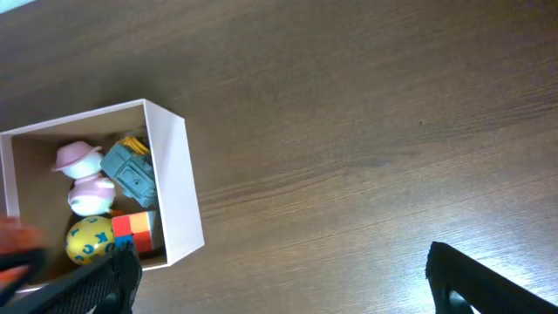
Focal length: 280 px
Along the line the hand is pointing, how far ahead of the fingertips does the ball at x=90, y=238 lie? Report lengths in inches. Answer: about 8.1 inches
Along the line the hand is pointing, how far ahead of the fingertips does the box at x=36, y=187 lie? Report lengths in inches. Answer: about 9.4 inches
The ball at x=90, y=238 on the left side of the tool? Answer yes or no. Answer: yes
How much do the fingers need to go left or right to get in line with the box at x=36, y=187? Report lengths in inches. Answer: left: 12.3 inches
